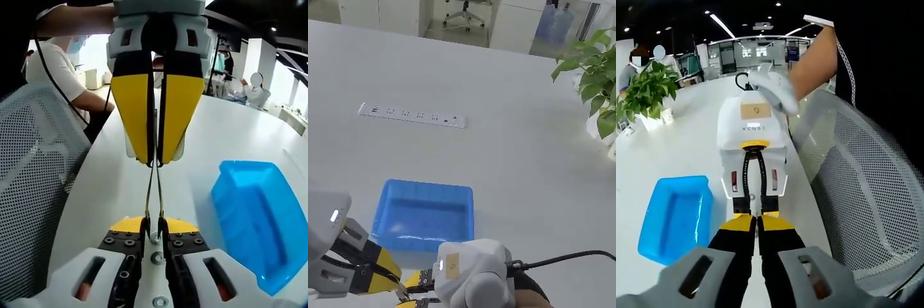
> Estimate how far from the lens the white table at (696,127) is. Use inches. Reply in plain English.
In camera coordinates, the white table at (696,127) has a depth of 18.1 inches.
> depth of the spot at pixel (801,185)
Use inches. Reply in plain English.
In camera coordinates, the spot at pixel (801,185) has a depth of 10.5 inches.
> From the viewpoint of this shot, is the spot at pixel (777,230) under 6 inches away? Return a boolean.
true
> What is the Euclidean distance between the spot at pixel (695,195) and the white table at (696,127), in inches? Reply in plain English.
Going straight from the spot at pixel (695,195) to the white table at (696,127) covers 12.5 inches.
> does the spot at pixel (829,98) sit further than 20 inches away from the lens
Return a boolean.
false
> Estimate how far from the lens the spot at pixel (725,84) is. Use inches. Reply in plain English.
The spot at pixel (725,84) lies at roughly 41.7 inches from the camera.
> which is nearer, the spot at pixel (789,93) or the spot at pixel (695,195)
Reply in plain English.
Of the spot at pixel (789,93) and the spot at pixel (695,195), the camera is closer to the spot at pixel (789,93).
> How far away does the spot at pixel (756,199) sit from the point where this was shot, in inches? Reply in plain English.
From the lens, the spot at pixel (756,199) is about 9.7 inches away.
